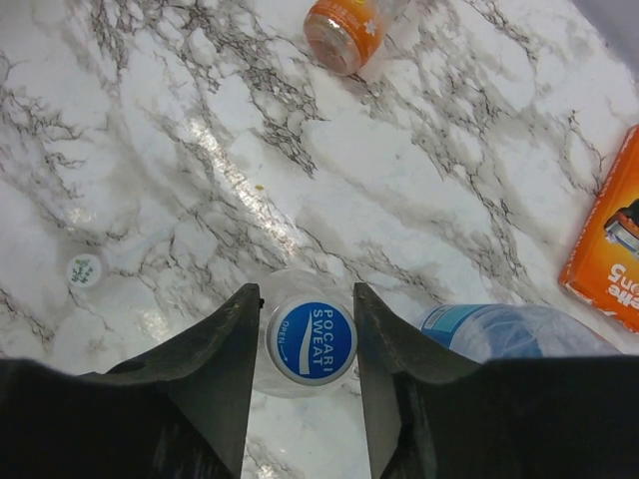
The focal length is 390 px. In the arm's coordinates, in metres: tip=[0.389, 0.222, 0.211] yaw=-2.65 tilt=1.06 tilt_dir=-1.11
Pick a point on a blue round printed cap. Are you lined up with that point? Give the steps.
Blue round printed cap: at (312, 339)
Going straight down, the gripper lands at: (306, 293)
Error right in the picture ≈ 0.001 m
Error up in the picture ≈ -0.017 m
Picture right, in the arm's axes = (cos(yaw), sin(yaw)) = (cos(-2.65), sin(-2.65)) = (-0.882, -0.472)
Picture up, in the arm's axes = (-sin(yaw), cos(yaw)) = (0.472, -0.882)
Move = error right × picture right + error up × picture up = 0.001 × (-0.882, -0.472) + (-0.017) × (0.472, -0.882) = (-0.009, 0.015) m
New position = tip + move = (0.389, 0.222) + (-0.009, 0.015) = (0.380, 0.237) m
Length of the move = √((-0.009)² + 0.015²) = 0.017 m
Lined up (within 0.02 m)? 0.017 < 0.02, so yes
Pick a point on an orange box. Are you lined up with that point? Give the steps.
Orange box: at (600, 271)
Going straight down, the gripper lands at: (306, 293)
Error right in the picture ≈ 0.255 m
Error up in the picture ≈ 0.026 m
Picture right, in the arm's axes = (cos(yaw), sin(yaw)) = (cos(-2.65), sin(-2.65)) = (-0.882, -0.472)
Picture up, in the arm's axes = (-sin(yaw), cos(yaw)) = (0.472, -0.882)
Move = error right × picture right + error up × picture up = 0.255 × (-0.882, -0.472) + 0.026 × (0.472, -0.882) = (-0.213, -0.143) m
New position = tip + move = (0.389, 0.222) + (-0.213, -0.143) = (0.176, 0.079) m
Length of the move = √((-0.213)² + (-0.143)²) = 0.257 m
Lined up (within 0.02 m)? 0.257 ≥ 0.02, so no
